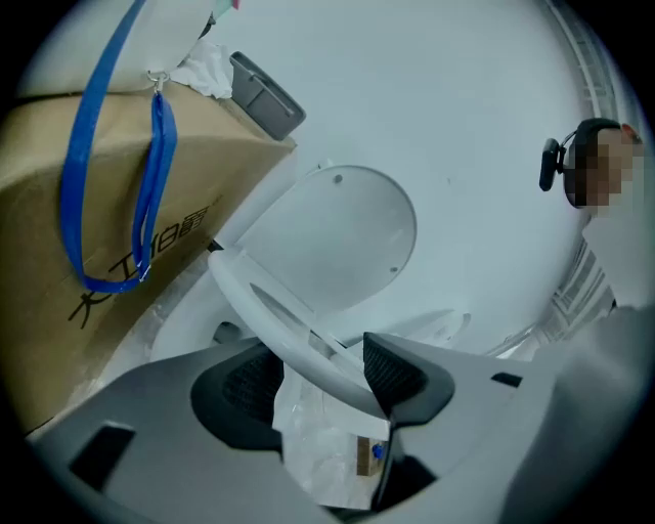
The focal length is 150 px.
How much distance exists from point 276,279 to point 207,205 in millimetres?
263

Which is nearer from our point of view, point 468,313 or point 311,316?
point 311,316

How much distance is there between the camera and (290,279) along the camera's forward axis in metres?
0.427

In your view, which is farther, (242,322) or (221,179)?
(242,322)

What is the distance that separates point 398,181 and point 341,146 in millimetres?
229

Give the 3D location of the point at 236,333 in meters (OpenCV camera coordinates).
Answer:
(-0.316, 0.256, 0.466)

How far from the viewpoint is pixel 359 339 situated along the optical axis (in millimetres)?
1023

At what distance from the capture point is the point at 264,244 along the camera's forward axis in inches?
14.33

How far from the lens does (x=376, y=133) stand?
40.3cm

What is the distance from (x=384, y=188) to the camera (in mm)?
301

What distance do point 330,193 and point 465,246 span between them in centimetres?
70.4

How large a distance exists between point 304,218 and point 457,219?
63.4 cm

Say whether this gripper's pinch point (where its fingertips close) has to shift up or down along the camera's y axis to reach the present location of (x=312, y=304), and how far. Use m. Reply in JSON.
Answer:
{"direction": "down", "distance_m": 0.088}

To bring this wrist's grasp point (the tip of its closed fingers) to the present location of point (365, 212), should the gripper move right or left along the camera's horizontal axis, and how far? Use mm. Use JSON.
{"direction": "right", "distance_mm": 76}

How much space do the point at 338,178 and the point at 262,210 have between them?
1.305 feet

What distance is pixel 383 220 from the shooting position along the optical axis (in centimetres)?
33.8

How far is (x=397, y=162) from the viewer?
0.446 meters

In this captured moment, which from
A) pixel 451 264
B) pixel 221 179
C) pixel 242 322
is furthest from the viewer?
pixel 451 264

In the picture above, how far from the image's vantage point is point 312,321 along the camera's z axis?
47.9 centimetres

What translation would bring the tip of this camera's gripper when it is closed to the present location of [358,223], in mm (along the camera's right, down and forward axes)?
(62, -135, 231)

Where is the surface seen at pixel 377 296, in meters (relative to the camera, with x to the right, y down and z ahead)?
(0.260, 0.192, 0.782)

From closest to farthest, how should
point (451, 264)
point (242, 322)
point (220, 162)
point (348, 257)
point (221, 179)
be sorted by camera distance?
point (220, 162) → point (221, 179) → point (348, 257) → point (242, 322) → point (451, 264)

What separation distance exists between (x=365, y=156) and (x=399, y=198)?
250mm

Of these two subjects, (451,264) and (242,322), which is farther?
(451,264)

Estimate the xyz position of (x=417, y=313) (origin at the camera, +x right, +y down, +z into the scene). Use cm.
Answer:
(54.5, 32.9, 84.0)

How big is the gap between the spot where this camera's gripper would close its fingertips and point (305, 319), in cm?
37.9

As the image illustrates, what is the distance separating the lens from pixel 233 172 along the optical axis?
0.272 m
